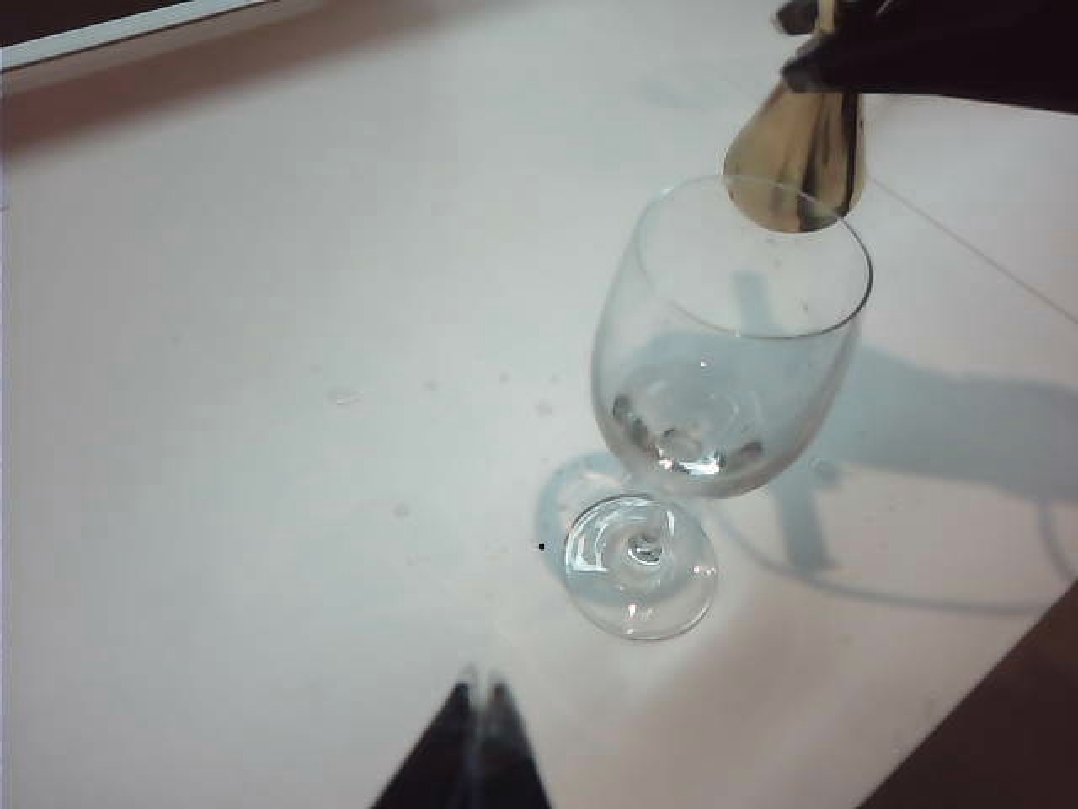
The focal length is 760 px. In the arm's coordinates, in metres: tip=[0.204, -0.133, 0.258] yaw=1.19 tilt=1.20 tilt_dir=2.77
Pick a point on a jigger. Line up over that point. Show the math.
Jigger: pixel (795, 160)
Spot straight below the gripper: below the picture
Gap right in the picture ≈ 0.085 m
Gap up in the picture ≈ 0.194 m
Picture right, in the arm's axes = (cos(yaw), sin(yaw)) = (cos(1.19), sin(1.19)) = (0.372, 0.928)
Picture up, in the arm's axes = (-sin(yaw), cos(yaw)) = (-0.928, 0.372)
Move = gap right * picture right + gap up * picture up = 0.085 * (0.372, 0.928) + 0.194 * (-0.928, 0.372) = (-0.148, 0.151) m
Target = tip + move = (0.204, -0.133) + (-0.148, 0.151) = (0.056, 0.018) m
Distance to move = sqrt((-0.148)^2 + 0.151^2) = 0.211 m
Lined up before moving (within 0.02 m)? 0.211 >= 0.02, so no
